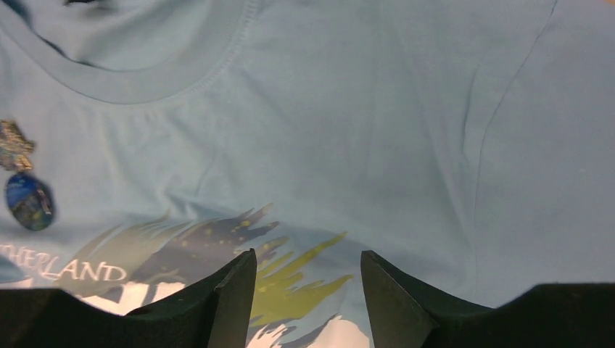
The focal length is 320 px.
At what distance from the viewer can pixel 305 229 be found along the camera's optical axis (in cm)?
19.3

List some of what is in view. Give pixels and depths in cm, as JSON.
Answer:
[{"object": "round dark-blue badge", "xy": [30, 201], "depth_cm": 23.8}, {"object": "small glittery brooch", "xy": [13, 145], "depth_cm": 22.7}]

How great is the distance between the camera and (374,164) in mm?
174

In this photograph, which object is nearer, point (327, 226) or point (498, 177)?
point (498, 177)

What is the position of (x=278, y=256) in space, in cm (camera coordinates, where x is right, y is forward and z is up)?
(-2.2, 20.1, -5.0)

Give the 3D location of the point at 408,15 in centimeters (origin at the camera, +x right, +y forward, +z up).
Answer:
(4.6, 15.0, 7.8)

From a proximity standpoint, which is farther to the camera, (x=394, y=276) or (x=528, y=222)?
(x=528, y=222)

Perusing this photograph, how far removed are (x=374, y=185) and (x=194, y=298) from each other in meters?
0.119

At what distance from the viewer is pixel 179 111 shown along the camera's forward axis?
191 mm

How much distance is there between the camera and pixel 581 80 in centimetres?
14.2

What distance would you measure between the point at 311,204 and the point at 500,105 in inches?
4.39

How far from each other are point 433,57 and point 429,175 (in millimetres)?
60

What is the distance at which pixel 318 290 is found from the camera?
20.1 cm

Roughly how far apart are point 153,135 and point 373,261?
16.0 cm

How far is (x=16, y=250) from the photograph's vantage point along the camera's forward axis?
25.4 centimetres

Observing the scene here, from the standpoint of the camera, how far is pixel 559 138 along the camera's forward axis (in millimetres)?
151

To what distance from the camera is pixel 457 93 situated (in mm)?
155

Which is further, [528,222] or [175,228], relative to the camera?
[175,228]
